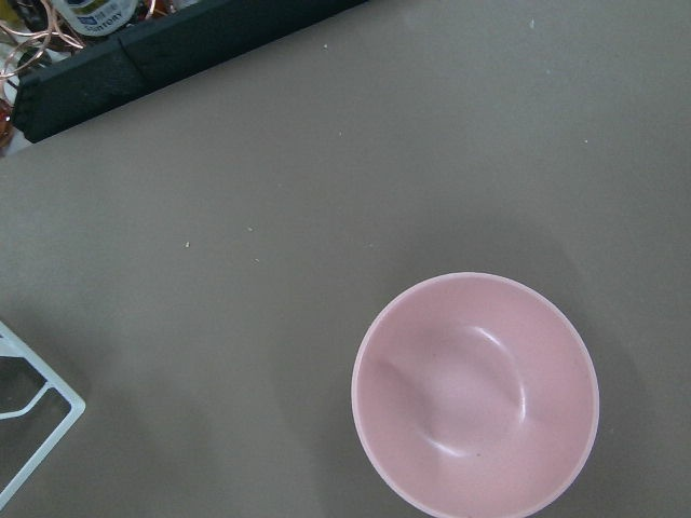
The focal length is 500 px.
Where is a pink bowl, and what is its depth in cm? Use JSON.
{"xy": [476, 398], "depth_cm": 33.3}
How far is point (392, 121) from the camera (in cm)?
37.8
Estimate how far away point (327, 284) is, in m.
0.353
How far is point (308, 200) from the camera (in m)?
0.368
